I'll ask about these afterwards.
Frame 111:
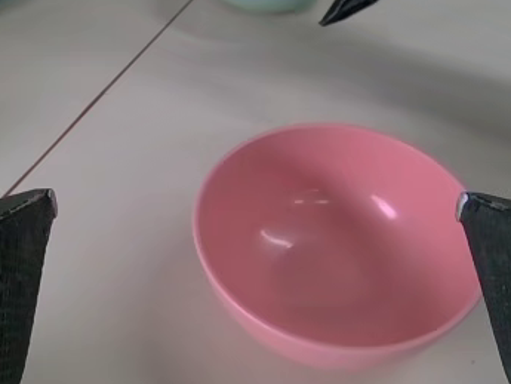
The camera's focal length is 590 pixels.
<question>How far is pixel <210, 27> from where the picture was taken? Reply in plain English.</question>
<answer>From the lens, pixel <210, 27> is about 44.8 centimetres away.</answer>
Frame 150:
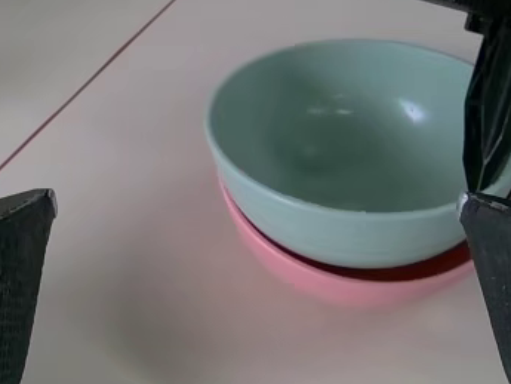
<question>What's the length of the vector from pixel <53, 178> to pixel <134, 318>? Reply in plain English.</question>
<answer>As the crow flies, pixel <53, 178> to pixel <134, 318> is 9.8 centimetres.</answer>
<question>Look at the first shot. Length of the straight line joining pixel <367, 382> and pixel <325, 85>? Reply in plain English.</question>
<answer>The distance of pixel <367, 382> from pixel <325, 85> is about 21.1 centimetres.</answer>
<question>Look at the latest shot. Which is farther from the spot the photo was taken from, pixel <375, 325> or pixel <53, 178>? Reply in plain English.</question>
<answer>Of the pair pixel <375, 325> and pixel <53, 178>, the one farther out is pixel <53, 178>.</answer>
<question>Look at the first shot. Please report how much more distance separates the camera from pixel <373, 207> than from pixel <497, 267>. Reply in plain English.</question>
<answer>Depth-wise, pixel <373, 207> exceeds pixel <497, 267> by 21.9 centimetres.</answer>
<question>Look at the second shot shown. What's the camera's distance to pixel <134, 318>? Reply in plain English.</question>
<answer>The depth at pixel <134, 318> is 25.4 centimetres.</answer>
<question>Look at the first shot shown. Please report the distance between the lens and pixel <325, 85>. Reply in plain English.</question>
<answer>Along the camera's viewing axis, pixel <325, 85> is 40.6 centimetres out.</answer>
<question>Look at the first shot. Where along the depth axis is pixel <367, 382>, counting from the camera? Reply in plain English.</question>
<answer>In camera coordinates, pixel <367, 382> has a depth of 26.5 centimetres.</answer>
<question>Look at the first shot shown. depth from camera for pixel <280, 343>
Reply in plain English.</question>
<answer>The distance from the camera to pixel <280, 343> is 23.6 centimetres.</answer>
